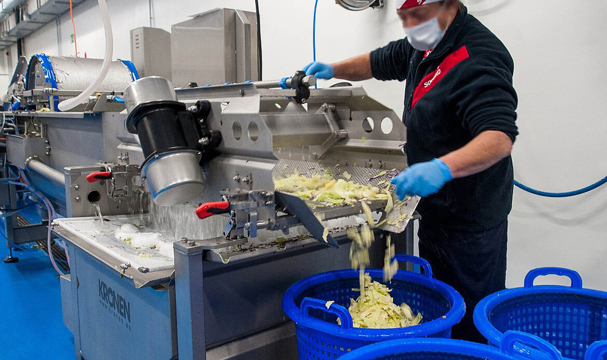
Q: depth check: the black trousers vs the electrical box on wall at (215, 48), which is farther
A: electrical box on wall
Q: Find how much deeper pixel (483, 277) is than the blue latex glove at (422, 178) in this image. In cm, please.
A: 39
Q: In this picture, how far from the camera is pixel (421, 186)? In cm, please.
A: 172
